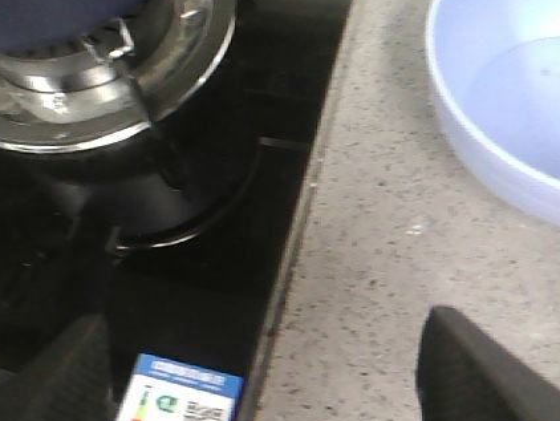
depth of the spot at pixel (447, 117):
9.8 in
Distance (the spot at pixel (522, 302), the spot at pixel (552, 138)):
3.2 in
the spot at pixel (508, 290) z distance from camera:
11.1 in
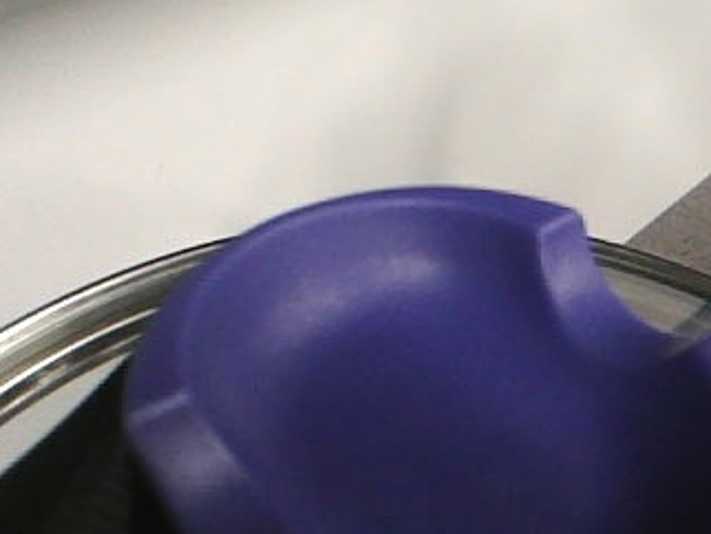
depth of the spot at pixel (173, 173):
15.6 in
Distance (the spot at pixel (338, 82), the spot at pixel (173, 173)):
3.3 in
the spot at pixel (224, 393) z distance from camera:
4.3 in
